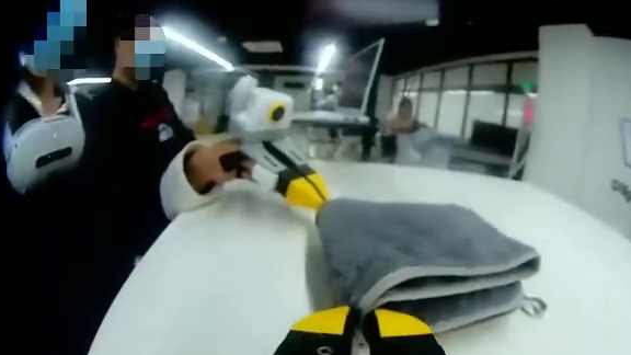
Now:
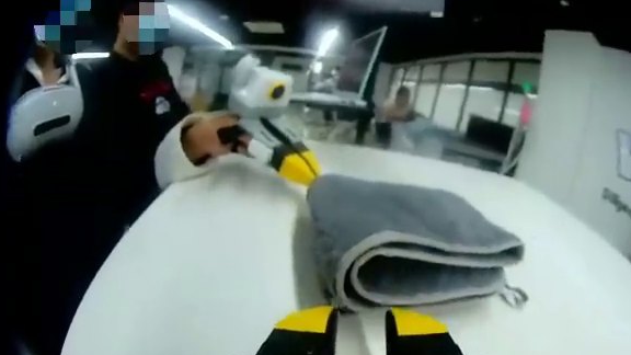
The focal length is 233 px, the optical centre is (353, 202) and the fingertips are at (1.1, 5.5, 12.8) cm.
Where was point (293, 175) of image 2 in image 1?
[300, 200]
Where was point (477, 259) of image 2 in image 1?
[495, 277]
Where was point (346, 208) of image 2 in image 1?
[358, 234]
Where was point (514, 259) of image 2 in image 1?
[531, 271]
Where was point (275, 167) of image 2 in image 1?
[281, 192]
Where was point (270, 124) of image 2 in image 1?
[273, 147]
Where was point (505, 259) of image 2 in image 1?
[522, 272]
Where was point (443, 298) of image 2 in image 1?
[464, 322]
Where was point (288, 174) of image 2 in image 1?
[295, 199]
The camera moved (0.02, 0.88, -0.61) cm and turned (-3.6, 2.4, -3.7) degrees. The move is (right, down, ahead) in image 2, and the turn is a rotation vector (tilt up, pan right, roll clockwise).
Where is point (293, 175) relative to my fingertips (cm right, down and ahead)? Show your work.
In image 1: (300, 200)
Lens distortion: small
Corrected for the turn = (300, 200) rotated by (3.6, -2.4, 3.7) degrees = (290, 181)
Parallax in y = 181 - 175 = 6 px, too small to triangulate
Depth by eye: about 27.4 cm
Right of the camera: about -7.4 cm
Down from the camera: about -3.3 cm
Offset = (right, down, depth) - fingertips = (-7.4, -3.3, 27.4) - (1.1, 5.5, 12.8) = (-8.5, -8.8, 14.6) cm
Would the fingertips close on that exact spot? no
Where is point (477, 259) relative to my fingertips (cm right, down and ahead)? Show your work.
In image 1: (495, 277)
Lens distortion: too large to triangulate
Depth by eye: about 15.1 cm
Right of the camera: about 9.0 cm
Down from the camera: about 4.1 cm
Offset = (right, down, depth) - fingertips = (9.0, 4.1, 15.1) - (1.1, 5.5, 12.8) = (7.9, -1.4, 2.3) cm
Would the fingertips close on that exact spot? no
